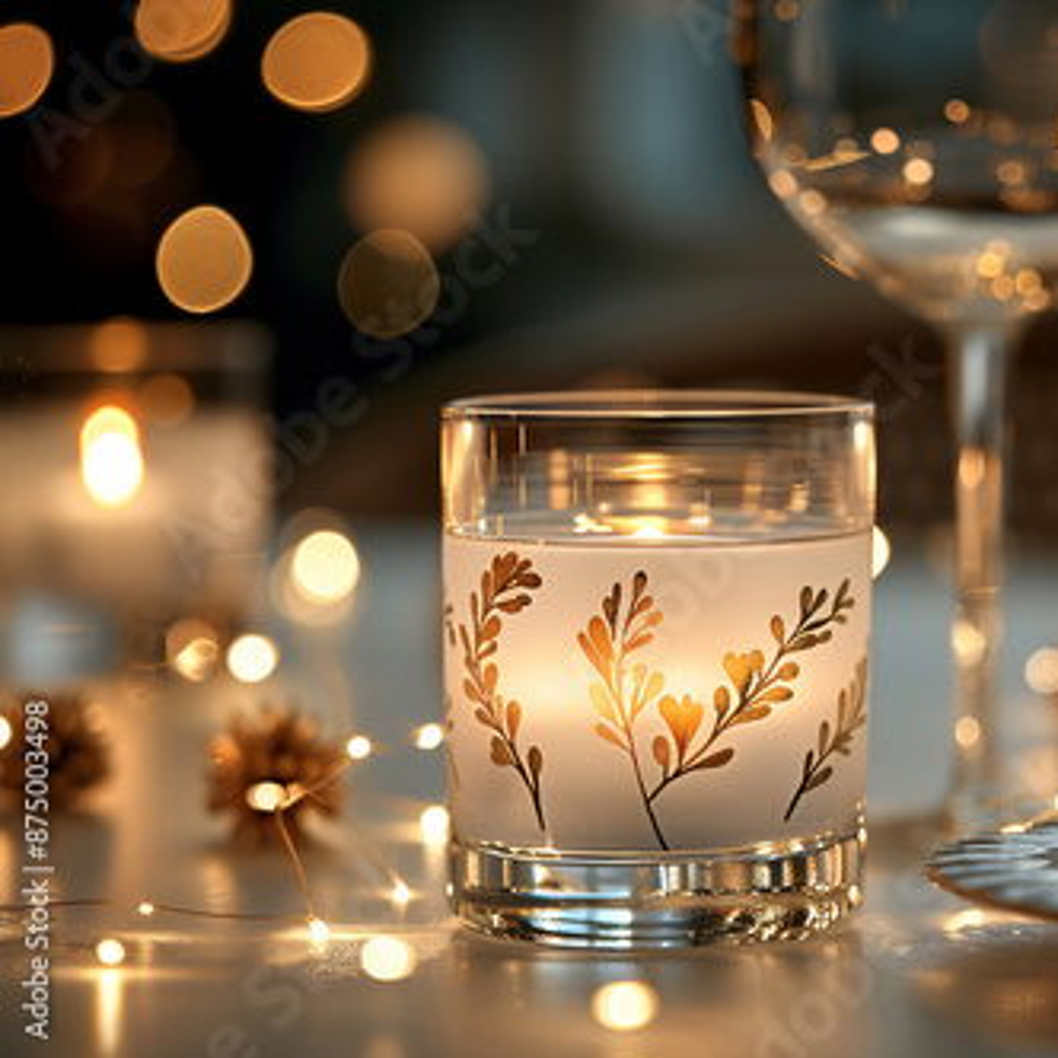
**The glass candle holder seen at (x=654, y=661) — how wide is it in reality? Roughly is fine. Tell me briefly.**
Just about 8 centimetres.

**Is it the glass rim seen at (x=654, y=406) or the wine glass stem seen at (x=979, y=556) that's larger? Answer in a sentence.**
It's the wine glass stem.

**How far from the glass rim seen at (x=654, y=406) is the glass candle holder seen at (x=654, y=661)? Roughly is fine. Tell me briefly.**
6 centimetres or so.

